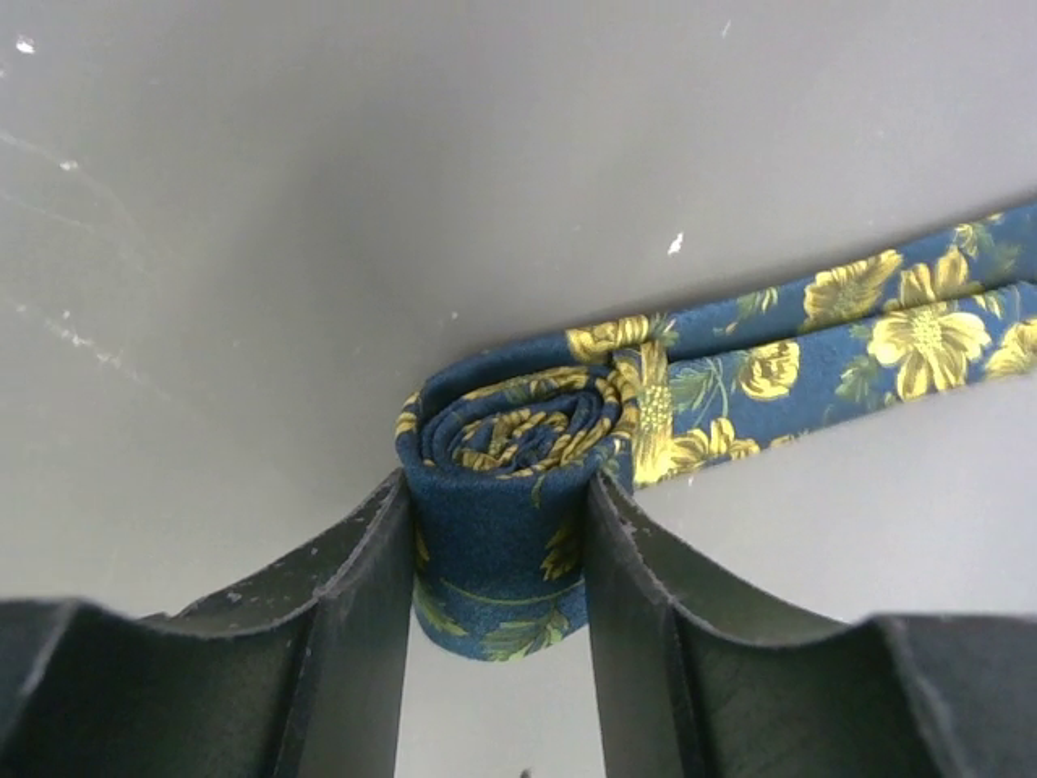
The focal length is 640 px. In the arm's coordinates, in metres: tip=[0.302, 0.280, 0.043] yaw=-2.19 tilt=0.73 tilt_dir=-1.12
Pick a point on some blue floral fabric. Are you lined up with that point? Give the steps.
Blue floral fabric: at (951, 287)
Going straight down, the gripper lands at: (502, 480)
Error right in the image: about 0.178 m
Error up in the image: about 0.040 m
Image right, in the arm's axes = (cos(yaw), sin(yaw)) = (cos(-2.19), sin(-2.19)) = (-0.580, -0.814)
Image up, in the arm's axes = (-sin(yaw), cos(yaw)) = (0.814, -0.580)
Move = error right * image right + error up * image up = 0.178 * (-0.580, -0.814) + 0.040 * (0.814, -0.580) = (-0.071, -0.168) m
Goal = tip + move = (0.302, 0.280) + (-0.071, -0.168) = (0.231, 0.112) m
Length of the move = sqrt((-0.071)^2 + (-0.168)^2) = 0.182 m
Lined up (within 0.02 m)? 0.182 >= 0.02, so no
